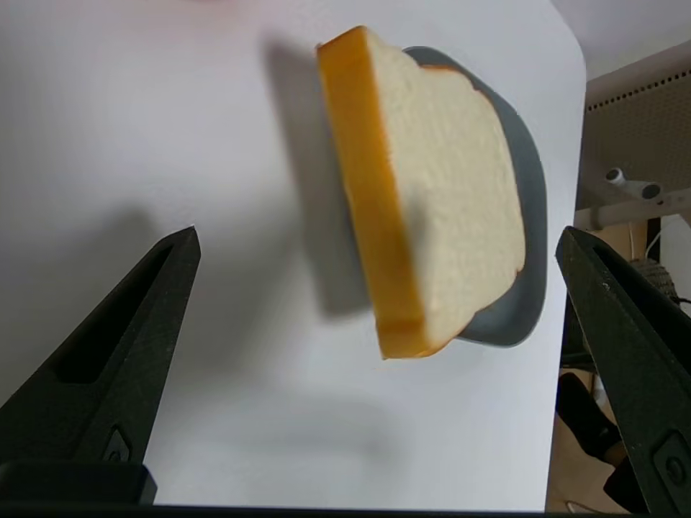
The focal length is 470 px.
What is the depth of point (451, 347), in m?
0.240
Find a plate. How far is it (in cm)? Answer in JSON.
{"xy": [530, 215], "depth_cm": 26.8}
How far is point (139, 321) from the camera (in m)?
0.085
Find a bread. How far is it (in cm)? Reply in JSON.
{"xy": [448, 202], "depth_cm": 17.7}
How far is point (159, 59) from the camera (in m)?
0.164
